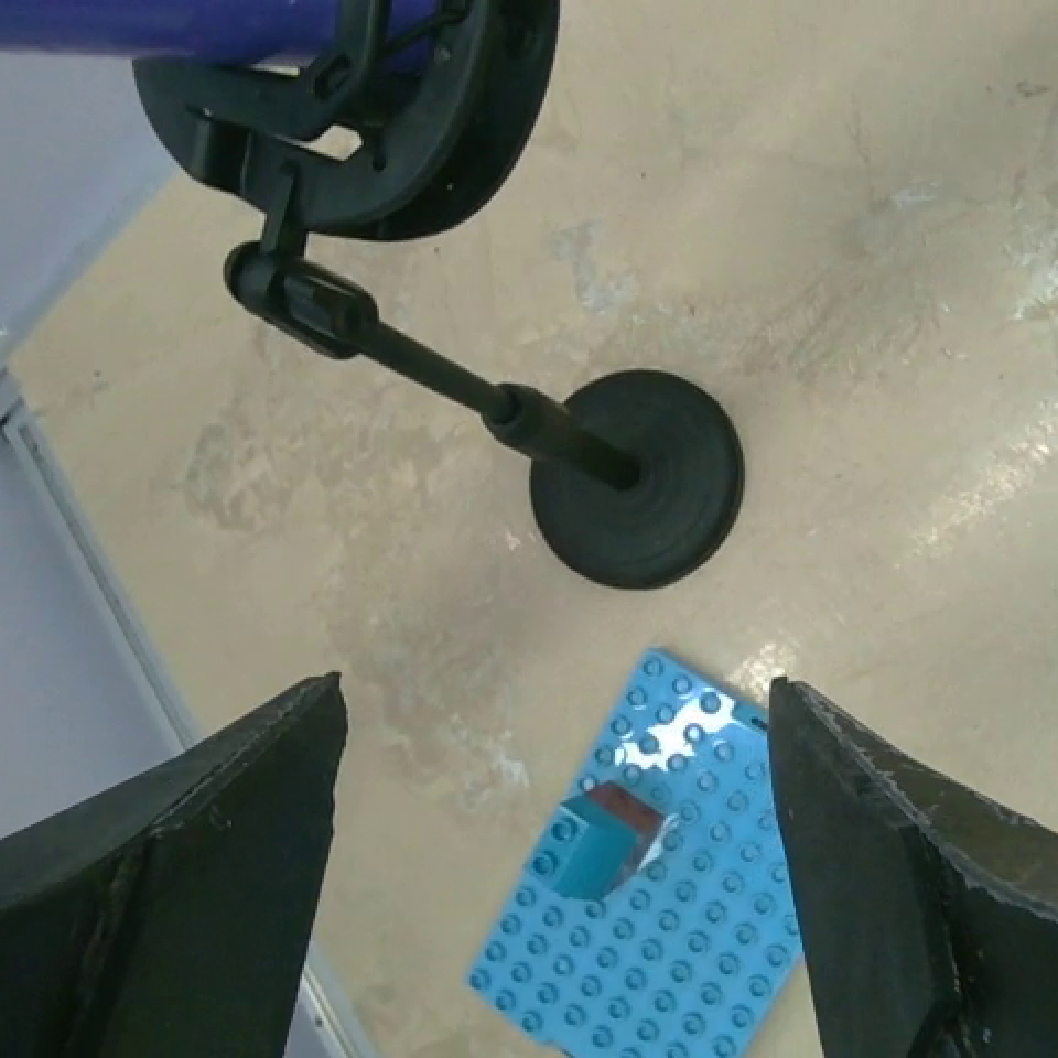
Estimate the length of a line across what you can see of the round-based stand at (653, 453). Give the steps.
Physical span ≈ 10.7 cm
Edge pixels: (591, 578), (689, 383)
Apparent span = √((689 − 591)² + (578 − 383)²) = 218 px
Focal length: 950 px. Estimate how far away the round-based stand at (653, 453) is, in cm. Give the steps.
Distance from the camera = focal length × physical span ÷ apparent span = 950 × 10.7 ÷ 218 = 46.6 cm
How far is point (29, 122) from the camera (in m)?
0.58
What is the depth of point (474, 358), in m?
0.52
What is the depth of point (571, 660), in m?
0.48
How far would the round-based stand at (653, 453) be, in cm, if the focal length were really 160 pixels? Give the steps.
Distance from the camera = focal length × physical span ÷ apparent span = 160 × 10.7 ÷ 218 = 7.9 cm
